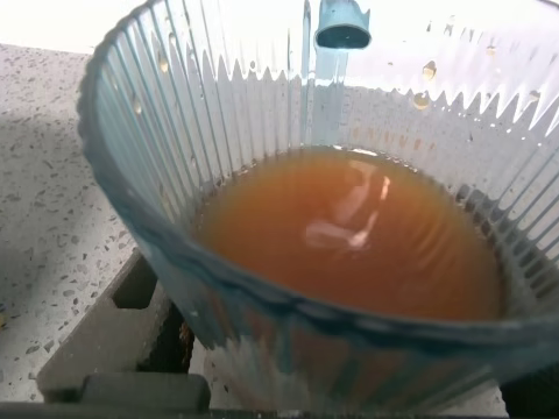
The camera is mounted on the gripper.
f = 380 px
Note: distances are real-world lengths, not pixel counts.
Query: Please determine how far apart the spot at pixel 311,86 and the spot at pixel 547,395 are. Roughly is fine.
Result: ~106 millimeters
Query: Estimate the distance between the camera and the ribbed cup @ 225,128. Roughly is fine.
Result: ~118 millimeters
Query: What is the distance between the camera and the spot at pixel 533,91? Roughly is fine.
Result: ~99 millimeters
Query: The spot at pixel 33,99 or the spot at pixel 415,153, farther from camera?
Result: The spot at pixel 33,99
